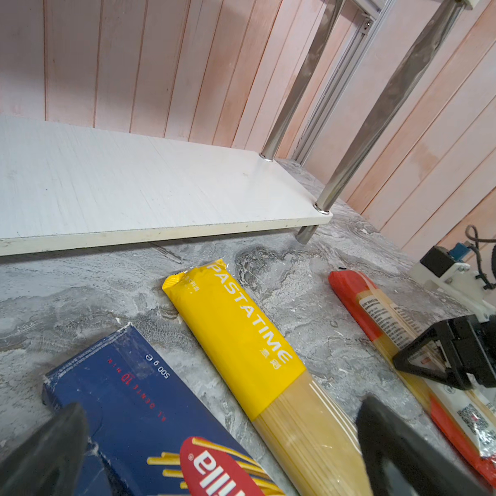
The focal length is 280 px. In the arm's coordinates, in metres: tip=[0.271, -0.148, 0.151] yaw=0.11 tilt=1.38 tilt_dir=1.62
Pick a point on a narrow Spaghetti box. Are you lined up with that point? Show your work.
Narrow Spaghetti box: pixel (141, 399)
Where the gripper would land if it went straight down: below the picture
Error right in the picture ≈ -0.021 m
Error up in the picture ≈ 0.049 m
Picture right, in the arm's axes = (cos(yaw), sin(yaw)) = (cos(0.11), sin(0.11)) = (0.994, 0.110)
Picture up, in the arm's axes = (-sin(yaw), cos(yaw)) = (-0.110, 0.994)
Move = error right × picture right + error up × picture up = -0.021 × (0.994, 0.110) + 0.049 × (-0.110, 0.994) = (-0.026, 0.046) m
Goal = tip + move = (0.271, -0.148) + (-0.026, 0.046) = (0.245, -0.102) m
Length of the move = √((-0.026)² + 0.046²) = 0.053 m
Lined up (within 0.02 m)? 0.053 ≥ 0.02, so no
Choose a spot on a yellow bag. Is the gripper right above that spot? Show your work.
Yellow bag: pixel (240, 335)
Where the gripper would land if it went straight down: below the picture
Error right in the picture ≈ 0.060 m
Error up in the picture ≈ 0.125 m
Picture right, in the arm's axes = (cos(yaw), sin(yaw)) = (cos(0.11), sin(0.11)) = (0.994, 0.110)
Picture up, in the arm's axes = (-sin(yaw), cos(yaw)) = (-0.110, 0.994)
Move = error right × picture right + error up × picture up = 0.060 × (0.994, 0.110) + 0.125 × (-0.110, 0.994) = (0.046, 0.131) m
Goal = tip + move = (0.271, -0.148) + (0.046, 0.131) = (0.317, -0.017) m
Length of the move = √(0.046² + 0.131²) = 0.139 m
Lined up (within 0.02 m)? 0.139 ≥ 0.02, so no
